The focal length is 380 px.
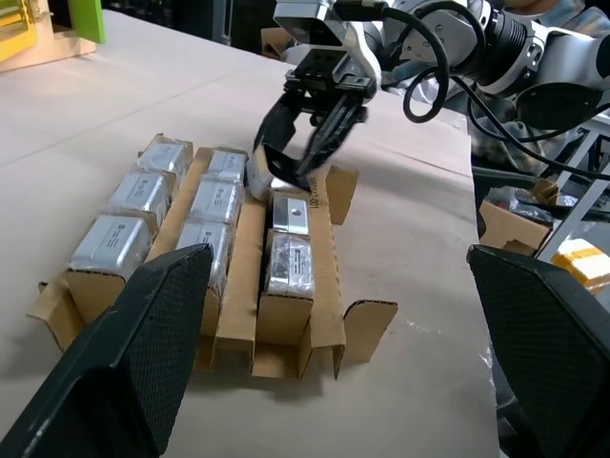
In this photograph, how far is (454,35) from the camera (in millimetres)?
301

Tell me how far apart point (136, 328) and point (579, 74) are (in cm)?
38.4

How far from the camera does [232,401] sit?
0.564 ft

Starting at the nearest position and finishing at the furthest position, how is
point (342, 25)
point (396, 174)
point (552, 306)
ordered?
1. point (552, 306)
2. point (342, 25)
3. point (396, 174)

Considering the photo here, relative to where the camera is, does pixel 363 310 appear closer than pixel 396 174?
Yes

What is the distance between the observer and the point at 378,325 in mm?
191

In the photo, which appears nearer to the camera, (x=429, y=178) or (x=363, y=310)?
(x=363, y=310)

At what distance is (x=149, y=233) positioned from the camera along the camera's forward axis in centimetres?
20.0

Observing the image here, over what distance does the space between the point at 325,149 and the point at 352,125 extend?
3.0 centimetres

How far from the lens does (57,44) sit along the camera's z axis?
49.1cm

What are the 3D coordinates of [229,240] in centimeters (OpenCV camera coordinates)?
(-4.1, 0.5, 20.2)

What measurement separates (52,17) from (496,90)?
0.550 metres

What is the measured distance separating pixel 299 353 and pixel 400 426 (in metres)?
0.059

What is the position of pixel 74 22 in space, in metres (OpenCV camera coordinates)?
(-0.314, -0.285, 0.500)

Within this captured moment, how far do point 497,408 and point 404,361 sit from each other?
0.054m

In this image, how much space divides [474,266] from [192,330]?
0.243 feet

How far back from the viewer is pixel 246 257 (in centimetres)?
20.4

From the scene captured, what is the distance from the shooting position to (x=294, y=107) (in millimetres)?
297

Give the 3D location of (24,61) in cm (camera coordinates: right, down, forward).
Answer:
(-34.7, -21.0, 45.3)

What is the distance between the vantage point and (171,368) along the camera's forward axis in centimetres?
7.4

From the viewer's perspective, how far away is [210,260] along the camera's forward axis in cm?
10.2

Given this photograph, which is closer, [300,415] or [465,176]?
[300,415]

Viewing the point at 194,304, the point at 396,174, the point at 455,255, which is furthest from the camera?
the point at 396,174
